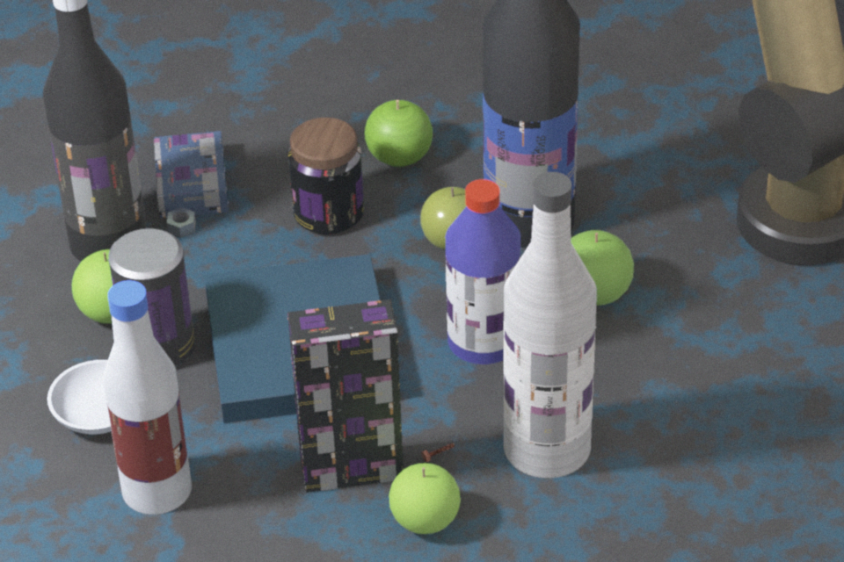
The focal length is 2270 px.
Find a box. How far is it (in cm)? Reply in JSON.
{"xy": [191, 173], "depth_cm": 222.9}
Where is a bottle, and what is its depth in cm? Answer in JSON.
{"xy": [144, 408], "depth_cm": 185.5}
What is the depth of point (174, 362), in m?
2.063
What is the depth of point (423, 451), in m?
1.977
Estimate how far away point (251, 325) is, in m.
2.073
